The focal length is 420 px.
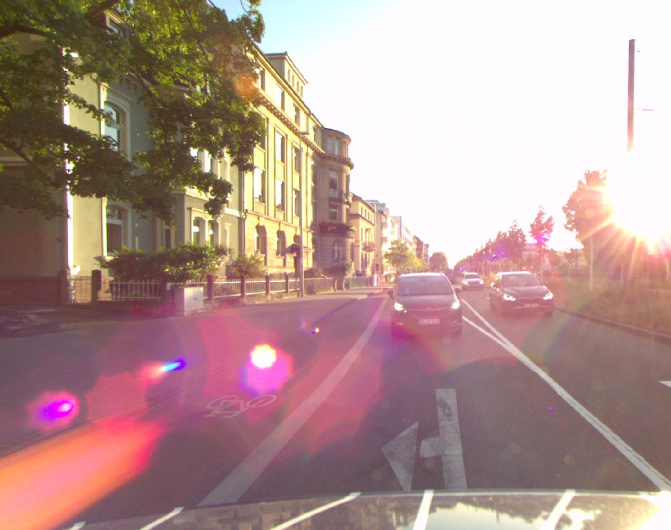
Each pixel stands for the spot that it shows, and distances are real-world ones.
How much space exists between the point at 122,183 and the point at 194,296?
4.86 meters

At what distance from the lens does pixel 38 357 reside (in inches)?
368

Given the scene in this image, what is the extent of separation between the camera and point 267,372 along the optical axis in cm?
787

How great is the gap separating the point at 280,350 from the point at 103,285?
8.16 meters

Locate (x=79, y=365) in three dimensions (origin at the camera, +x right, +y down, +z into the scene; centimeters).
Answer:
(-438, 182, 862)

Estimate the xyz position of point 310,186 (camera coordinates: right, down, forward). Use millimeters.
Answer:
(-1804, -7236, 40764)

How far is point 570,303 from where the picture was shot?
633 inches

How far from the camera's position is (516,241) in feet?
116

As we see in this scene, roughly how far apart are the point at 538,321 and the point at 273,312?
34.5 ft

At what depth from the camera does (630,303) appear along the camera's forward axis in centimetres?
1247

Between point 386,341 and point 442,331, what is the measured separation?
1.54 meters

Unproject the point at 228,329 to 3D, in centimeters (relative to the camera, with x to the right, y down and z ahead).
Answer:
(-296, 193, 1344)

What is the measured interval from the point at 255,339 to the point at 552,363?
7.62 meters

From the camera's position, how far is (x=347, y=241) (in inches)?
1785

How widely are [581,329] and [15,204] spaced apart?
44.8 feet

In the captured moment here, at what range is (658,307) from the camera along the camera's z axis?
456 inches

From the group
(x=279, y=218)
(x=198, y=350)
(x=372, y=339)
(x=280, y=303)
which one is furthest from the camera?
(x=279, y=218)

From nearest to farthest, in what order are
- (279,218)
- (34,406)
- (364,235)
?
(34,406)
(279,218)
(364,235)

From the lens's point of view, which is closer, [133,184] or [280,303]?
[133,184]

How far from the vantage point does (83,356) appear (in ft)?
30.8

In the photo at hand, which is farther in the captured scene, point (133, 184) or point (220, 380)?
point (133, 184)

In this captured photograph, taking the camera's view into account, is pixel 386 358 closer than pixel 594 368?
No

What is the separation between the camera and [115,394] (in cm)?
668
